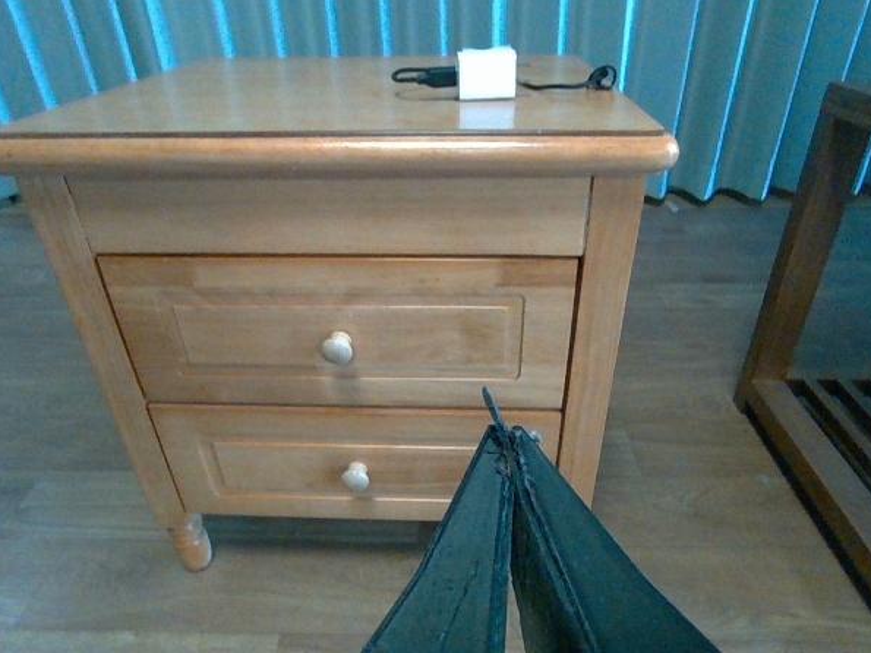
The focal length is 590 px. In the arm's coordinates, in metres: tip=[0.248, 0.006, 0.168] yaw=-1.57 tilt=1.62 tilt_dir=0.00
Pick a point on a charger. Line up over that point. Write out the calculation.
Charger: pixel (486, 71)
Spot straight below the gripper: below the picture
Error right in the picture ≈ 0.027 m
Error up in the picture ≈ 0.427 m
Picture right, in the arm's axes = (cos(yaw), sin(yaw)) = (cos(-1.57), sin(-1.57)) = (0.001, -1.000)
Picture up, in the arm's axes = (-sin(yaw), cos(yaw)) = (1.000, 0.001)
Move = error right × picture right + error up × picture up = 0.027 × (0.001, -1.000) + 0.427 × (1.000, 0.001) = (0.427, -0.027) m
New position = tip + move = (0.248, 0.006) + (0.427, -0.027) = (0.675, -0.021) m
Distance to move = √(0.427² + (-0.027)²) = 0.428 m
Already lined up (within 0.02 m)? 0.428 ≥ 0.02, so no
